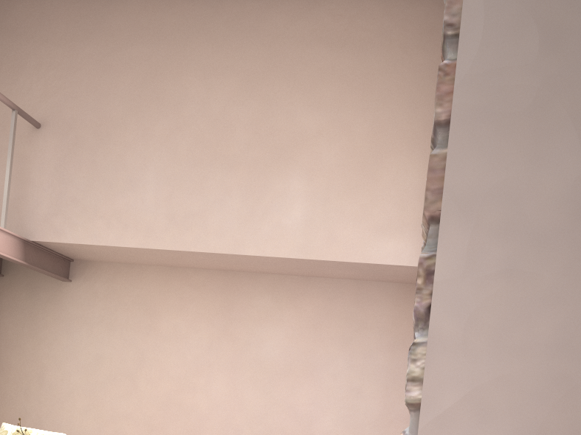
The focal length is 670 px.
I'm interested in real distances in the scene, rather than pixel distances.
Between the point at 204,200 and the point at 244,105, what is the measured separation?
80cm

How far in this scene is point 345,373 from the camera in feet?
18.5

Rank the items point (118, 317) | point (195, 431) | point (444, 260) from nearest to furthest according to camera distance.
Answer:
point (444, 260) < point (195, 431) < point (118, 317)

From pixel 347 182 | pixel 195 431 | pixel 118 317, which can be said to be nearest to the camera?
pixel 347 182

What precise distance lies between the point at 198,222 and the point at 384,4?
2.16 m

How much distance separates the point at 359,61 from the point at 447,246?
5.25m

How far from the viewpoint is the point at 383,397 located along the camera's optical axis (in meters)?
5.52

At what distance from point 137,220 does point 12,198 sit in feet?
3.68

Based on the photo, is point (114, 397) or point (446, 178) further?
point (114, 397)

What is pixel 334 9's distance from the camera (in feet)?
19.0

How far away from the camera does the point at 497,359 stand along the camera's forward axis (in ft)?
1.63

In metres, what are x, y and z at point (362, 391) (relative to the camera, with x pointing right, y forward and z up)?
(0.62, 5.56, -1.44)

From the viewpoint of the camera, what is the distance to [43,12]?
628 centimetres

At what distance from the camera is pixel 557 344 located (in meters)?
0.49

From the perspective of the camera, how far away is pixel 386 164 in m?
5.37

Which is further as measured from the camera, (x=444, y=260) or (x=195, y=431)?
(x=195, y=431)

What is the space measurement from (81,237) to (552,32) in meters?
5.48

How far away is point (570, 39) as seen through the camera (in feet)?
1.83

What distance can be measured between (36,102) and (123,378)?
94.2 inches

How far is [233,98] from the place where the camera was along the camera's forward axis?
5.75 metres

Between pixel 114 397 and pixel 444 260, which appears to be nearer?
pixel 444 260

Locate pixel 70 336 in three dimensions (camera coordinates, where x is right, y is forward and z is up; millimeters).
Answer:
(-2041, 6202, -1077)

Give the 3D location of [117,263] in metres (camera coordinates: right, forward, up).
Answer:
(-1.58, 6.31, -0.42)
